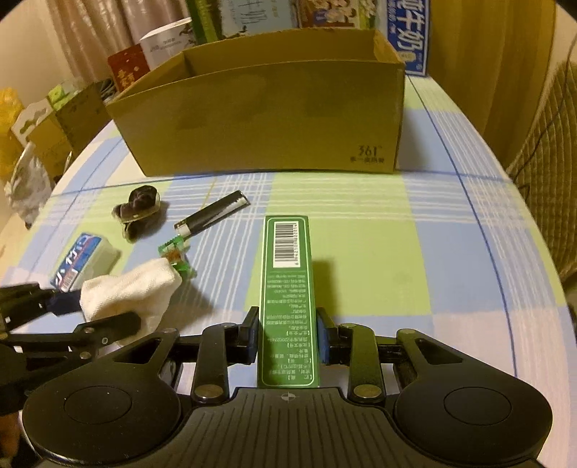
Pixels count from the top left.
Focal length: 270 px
Operator: What is the depth value of point (232, 103)?
Robot: 0.234 m
Operator: Estimate the distance from the camera to the green box near (287, 284).
Robot: 0.136 m
Operator: Distance of point (468, 340) from the lens?
Robot: 0.164 m
Operator: What's the camera's distance to point (494, 118)?
Robot: 0.572 m
